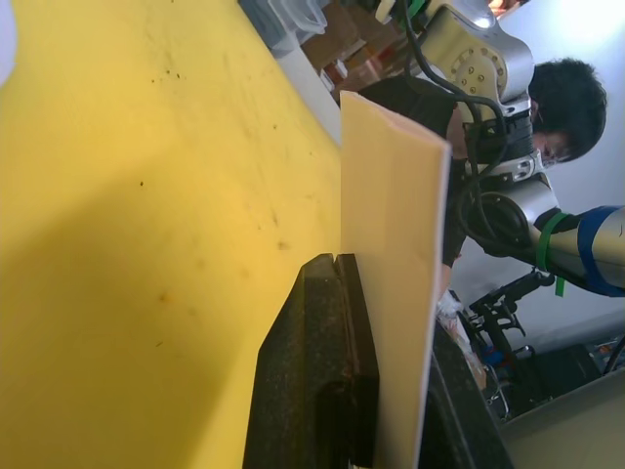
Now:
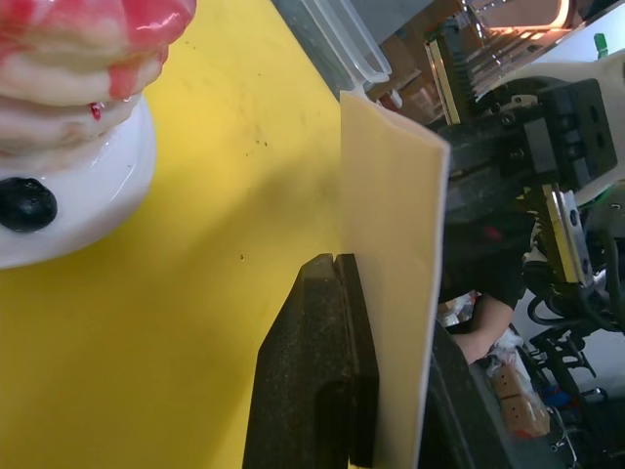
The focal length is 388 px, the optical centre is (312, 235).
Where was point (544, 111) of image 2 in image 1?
moved
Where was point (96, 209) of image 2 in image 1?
out of view
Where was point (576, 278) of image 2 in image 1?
moved
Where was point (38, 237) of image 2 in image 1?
out of view
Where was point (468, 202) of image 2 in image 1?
hidden
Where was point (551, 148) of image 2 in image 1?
moved
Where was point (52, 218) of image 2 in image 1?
out of view
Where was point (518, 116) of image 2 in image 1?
moved
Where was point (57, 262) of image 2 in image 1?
out of view
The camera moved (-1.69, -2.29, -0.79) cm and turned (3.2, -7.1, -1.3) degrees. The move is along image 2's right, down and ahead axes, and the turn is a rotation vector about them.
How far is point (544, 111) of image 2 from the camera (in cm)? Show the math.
Same point in image 1: it moved, so can't triangulate
Estimated depth ≈ 12.6 cm
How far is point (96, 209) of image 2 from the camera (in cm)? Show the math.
Same point in image 1: out of view, so can't triangulate
Estimated depth ≈ 10.8 cm
